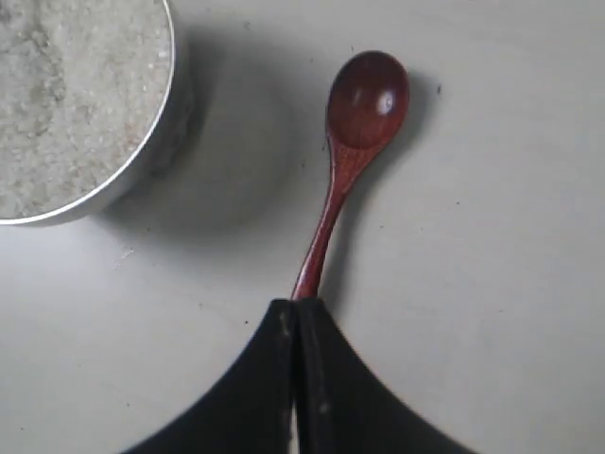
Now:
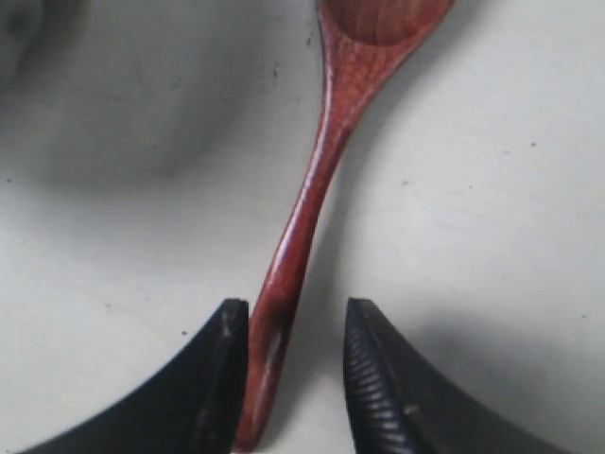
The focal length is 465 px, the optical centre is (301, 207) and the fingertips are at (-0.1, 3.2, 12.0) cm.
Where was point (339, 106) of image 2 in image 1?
[339, 182]
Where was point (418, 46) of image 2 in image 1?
[382, 149]
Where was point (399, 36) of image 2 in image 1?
[371, 144]
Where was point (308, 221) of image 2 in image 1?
[321, 248]
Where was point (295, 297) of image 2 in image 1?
[314, 295]
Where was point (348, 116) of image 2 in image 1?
[344, 187]
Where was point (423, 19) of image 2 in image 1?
[384, 134]
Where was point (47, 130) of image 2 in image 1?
[180, 200]
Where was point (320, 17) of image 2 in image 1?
[328, 135]
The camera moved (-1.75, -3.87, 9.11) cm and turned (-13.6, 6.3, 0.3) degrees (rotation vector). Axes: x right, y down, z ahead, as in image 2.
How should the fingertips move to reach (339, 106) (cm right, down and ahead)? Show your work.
In image 1: (339, 182)
Lens distortion: small
Without the rotation = (339, 182) rotated by (13.6, -6.3, -0.3) degrees = (288, 68)
Disparity in x = 288 - 339 = -51 px
Pixels from centre = 288 - 301 = -13 px
Depth = (focal length × move right - pixels from centre × move ahead) / disparity = (465 × (-1.75) - (-13) × 9.11) / (-51) = (-813.75 - (-118.43)) / (-51) = -695.32 / (-51) = 13.6 cm
Right of the camera = (x - centre x) × depth / focal length = (339 - 301) × 13.6 / 465 = 1.1 cm
Down from the camera = (y - centre y) × depth / focal length = (106 - 207) × 13.6 / 465 = -3.0 cm
Offset = (right, down, depth) - fingertips = (1.1, -3.0, 13.6) - (-0.1, 3.2, 12.0) = (1.2, -6.2, 1.6) cm
Between the fingers? no
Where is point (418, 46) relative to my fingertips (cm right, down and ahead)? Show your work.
In image 1: (382, 149)
Lens distortion: small
Without the rotation = (382, 149) rotated by (13.6, -6.3, -0.3) degrees = (333, 32)
Disparity in x = 333 - 418 = -85 px
Pixels from centre = 333 - 301 = 32 px
Depth = (focal length × move right - pixels from centre × move ahead) / disparity = (465 × (-1.75) - 32 × 9.11) / (-85) = (-813.75 - 291.52) / (-85) = -1105.27 / (-85) = 13.0 cm
Right of the camera = (x - centre x) × depth / focal length = (418 - 301) × 13.0 / 465 = 3.3 cm
Down from the camera = (y - centre y) × depth / focal length = (46 - 207) × 13.0 / 465 = -4.5 cm
Offset = (right, down, depth) - fingertips = (3.3, -4.5, 13.0) - (-0.1, 3.2, 12.0) = (3.4, -7.7, 1.0) cm
Between the fingers? no
